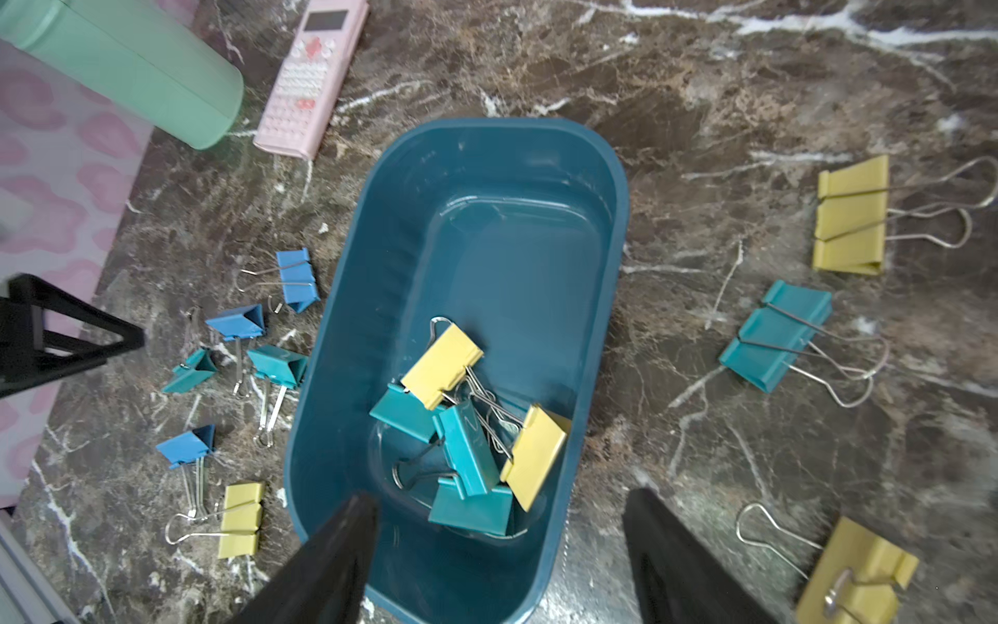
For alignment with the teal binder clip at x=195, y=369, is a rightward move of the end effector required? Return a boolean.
false
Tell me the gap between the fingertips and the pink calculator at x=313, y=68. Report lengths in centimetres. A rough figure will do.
~42cm
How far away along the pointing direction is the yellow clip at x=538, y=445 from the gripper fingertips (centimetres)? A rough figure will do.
~9cm
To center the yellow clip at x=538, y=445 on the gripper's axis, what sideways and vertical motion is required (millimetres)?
24mm to the right / 66mm down
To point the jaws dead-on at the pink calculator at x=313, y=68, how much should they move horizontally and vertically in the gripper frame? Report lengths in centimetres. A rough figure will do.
18cm to the left / 14cm up
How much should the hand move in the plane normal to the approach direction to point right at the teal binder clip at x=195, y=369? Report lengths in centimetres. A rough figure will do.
30cm to the left / 11cm down
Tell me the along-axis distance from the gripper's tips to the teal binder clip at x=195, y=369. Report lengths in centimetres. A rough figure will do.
~22cm
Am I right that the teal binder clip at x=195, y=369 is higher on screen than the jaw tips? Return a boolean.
true
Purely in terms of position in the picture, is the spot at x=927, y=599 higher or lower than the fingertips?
lower
